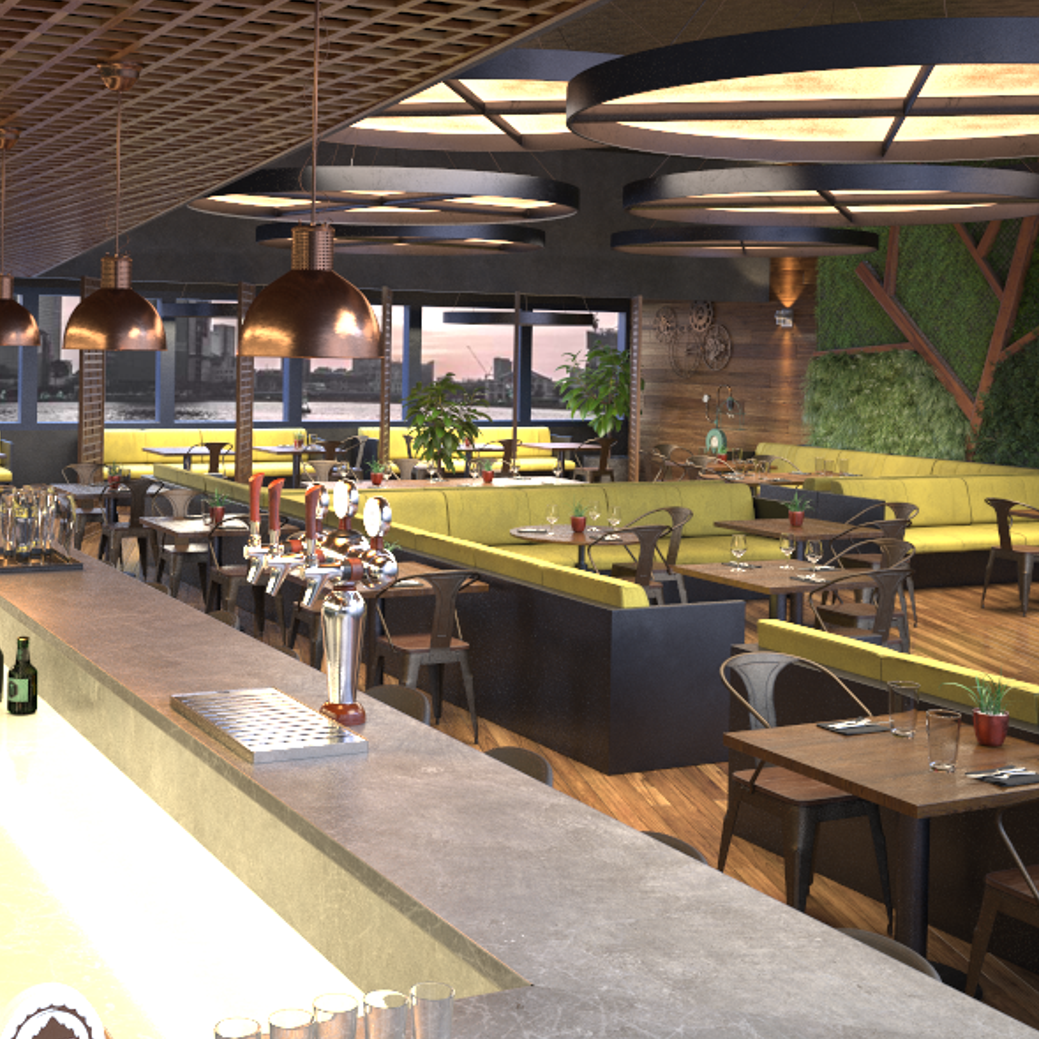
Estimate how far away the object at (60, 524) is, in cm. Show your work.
Edge pixels: (51, 485), (52, 562)
Real size: about 22.0 cm
Size in the image = sqrt((52 - 51)^2 + (562 - 485)^2) = 77 px
Focal length: about 1560 px
Depth = focal length * real size / size in the image = 1560 * 22.0 / 77 = 445.7 cm
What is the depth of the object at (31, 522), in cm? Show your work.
Edge pixels: (33, 486), (29, 558)
Real size: about 21.1 cm
Size in the image = sqrt((33 - 29)^2 + (558 - 486)^2) = 72 px
Depth = focal length * real size / size in the image = 1560 * 21.1 / 72 = 457.2 cm
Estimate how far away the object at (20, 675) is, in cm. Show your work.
Edge pixels: (22, 635), (22, 715)
Real size: about 23.6 cm
Size in the image = 715 - 635 = 80 px
Depth = focal length * real size / size in the image = 1560 * 23.6 / 80 = 460.2 cm
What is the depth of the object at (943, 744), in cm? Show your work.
Edge pixels: (944, 709), (941, 771)
Real size: about 19.3 cm
Size in the image = sqrt((944 - 941)^2 + (771 - 709)^2) = 62 px
Depth = focal length * real size / size in the image = 1560 * 19.3 / 62 = 485.6 cm
